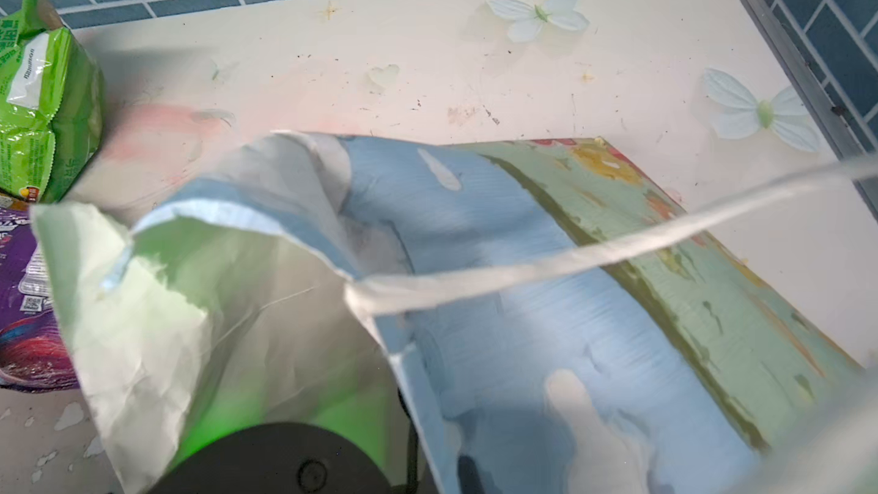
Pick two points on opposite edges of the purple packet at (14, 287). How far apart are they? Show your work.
Real size ≈ 13.5 cm
Opposite edges: (4, 386), (23, 212)
Apparent size = √((23 − 4)² + (386 − 212)²) = 175 px
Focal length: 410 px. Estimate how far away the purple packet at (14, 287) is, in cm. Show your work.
Distance from the camera = focal length × real size ÷ apparent size = 410 × 13.5 ÷ 175 = 31.6 cm
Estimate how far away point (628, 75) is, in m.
0.416
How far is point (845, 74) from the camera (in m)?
0.425
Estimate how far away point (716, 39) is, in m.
0.428
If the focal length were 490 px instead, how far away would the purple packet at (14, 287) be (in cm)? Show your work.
Distance from the camera = focal length × real size ÷ apparent size = 490 × 13.5 ÷ 175 = 37.8 cm
